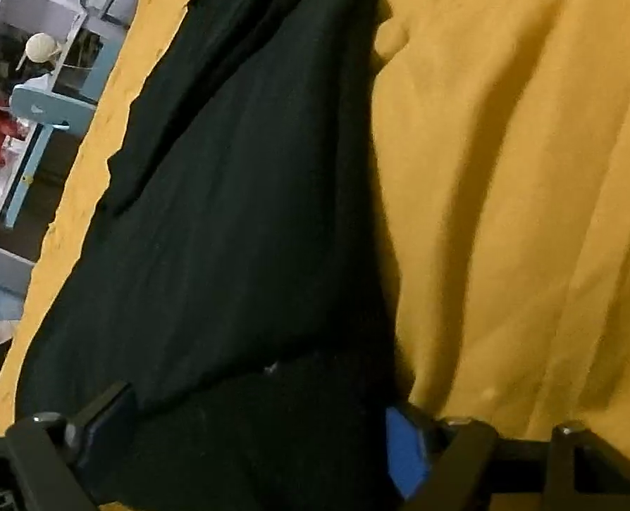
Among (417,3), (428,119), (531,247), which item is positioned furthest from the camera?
(417,3)

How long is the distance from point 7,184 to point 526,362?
260.2 centimetres

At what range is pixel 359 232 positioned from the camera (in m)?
0.169

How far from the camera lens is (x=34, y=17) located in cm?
210.6

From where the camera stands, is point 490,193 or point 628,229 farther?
point 490,193

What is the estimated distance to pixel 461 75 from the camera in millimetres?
146

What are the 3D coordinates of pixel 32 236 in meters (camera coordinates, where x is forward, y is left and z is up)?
(2.431, 1.444, 0.103)

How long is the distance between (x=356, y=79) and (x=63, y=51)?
222.1cm

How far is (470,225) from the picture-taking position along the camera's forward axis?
0.454 ft

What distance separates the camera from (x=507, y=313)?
0.130 metres

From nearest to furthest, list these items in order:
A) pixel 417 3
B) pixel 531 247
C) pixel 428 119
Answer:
pixel 531 247
pixel 428 119
pixel 417 3

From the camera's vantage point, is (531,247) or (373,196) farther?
(373,196)

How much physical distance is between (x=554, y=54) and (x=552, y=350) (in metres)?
0.074

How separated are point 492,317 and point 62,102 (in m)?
1.607

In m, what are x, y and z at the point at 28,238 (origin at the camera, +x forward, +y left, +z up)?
(2.407, 1.452, 0.096)

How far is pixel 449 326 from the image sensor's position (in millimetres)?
143

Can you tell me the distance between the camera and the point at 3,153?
8.124 ft

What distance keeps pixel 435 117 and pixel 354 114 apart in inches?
1.51

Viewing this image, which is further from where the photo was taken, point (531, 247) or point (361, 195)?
point (361, 195)

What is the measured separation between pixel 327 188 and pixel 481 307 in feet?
0.224

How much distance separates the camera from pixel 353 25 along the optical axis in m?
0.204

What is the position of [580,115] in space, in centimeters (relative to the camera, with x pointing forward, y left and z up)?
(11.2, -6.4, 3.3)

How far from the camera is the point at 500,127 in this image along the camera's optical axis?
132mm
